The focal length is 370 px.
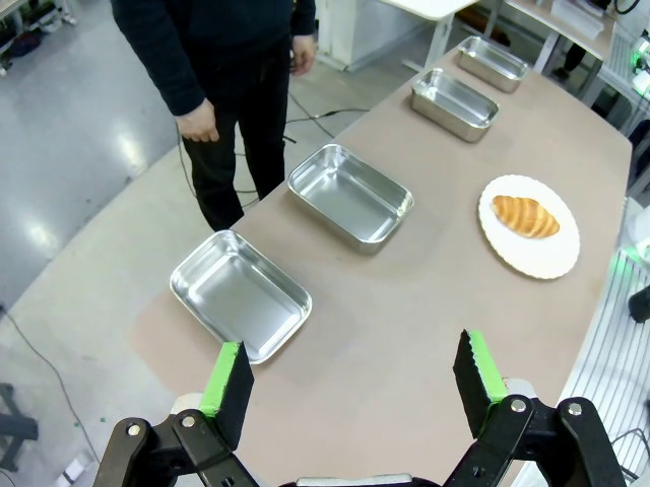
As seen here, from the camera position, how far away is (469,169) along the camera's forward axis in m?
0.680

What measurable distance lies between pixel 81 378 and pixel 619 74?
283.5 centimetres

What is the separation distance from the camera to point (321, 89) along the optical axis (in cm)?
208.1

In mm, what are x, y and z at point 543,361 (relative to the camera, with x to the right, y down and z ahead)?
(354, 183, 506)

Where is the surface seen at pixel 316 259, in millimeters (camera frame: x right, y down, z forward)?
(-14, 16, 576)

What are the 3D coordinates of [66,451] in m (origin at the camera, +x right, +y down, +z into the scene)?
(-1.087, 0.854, 1.100)

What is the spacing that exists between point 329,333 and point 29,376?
1.621 m

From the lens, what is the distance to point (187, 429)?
0.086 metres

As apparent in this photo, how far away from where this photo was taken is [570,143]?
750 mm

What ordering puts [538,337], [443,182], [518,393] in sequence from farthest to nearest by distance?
[443,182] → [538,337] → [518,393]

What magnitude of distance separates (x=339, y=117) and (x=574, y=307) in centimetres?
168.8

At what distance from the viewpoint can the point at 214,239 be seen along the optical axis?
1.723ft

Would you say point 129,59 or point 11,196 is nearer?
point 11,196

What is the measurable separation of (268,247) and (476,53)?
81.4 cm

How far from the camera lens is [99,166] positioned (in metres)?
1.801

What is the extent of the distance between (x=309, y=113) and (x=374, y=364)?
5.741 ft

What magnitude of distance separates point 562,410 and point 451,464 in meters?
0.448

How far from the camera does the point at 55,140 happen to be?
1904 mm

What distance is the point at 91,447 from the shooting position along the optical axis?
44.50 inches

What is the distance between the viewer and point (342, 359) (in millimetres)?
504

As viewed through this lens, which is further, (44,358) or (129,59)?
(129,59)

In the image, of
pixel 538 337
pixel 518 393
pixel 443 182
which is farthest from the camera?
pixel 443 182

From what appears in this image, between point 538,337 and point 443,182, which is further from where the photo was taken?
point 443,182
